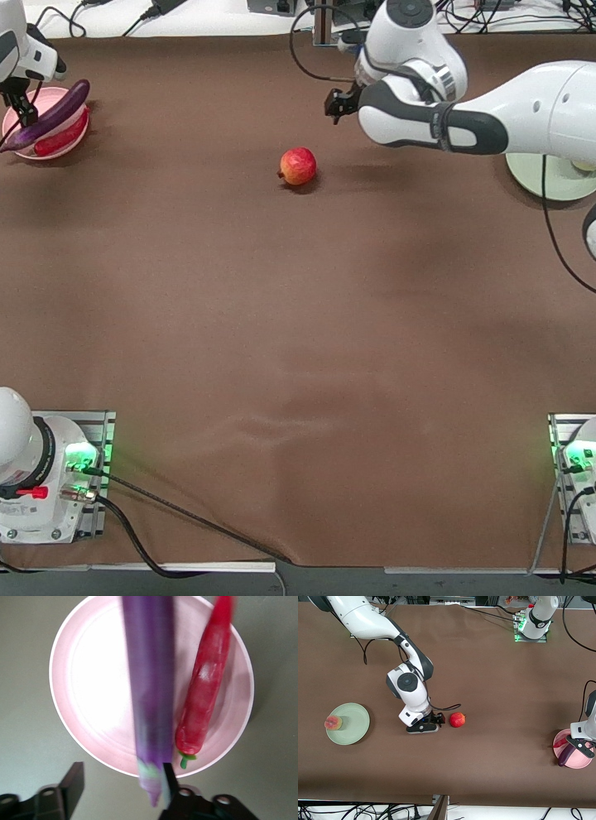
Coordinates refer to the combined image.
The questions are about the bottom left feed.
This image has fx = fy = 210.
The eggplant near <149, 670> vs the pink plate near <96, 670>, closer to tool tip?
eggplant
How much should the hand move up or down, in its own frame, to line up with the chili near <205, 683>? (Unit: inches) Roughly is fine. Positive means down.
-3
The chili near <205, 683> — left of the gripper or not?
No.
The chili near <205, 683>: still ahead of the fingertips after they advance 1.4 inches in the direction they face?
No.
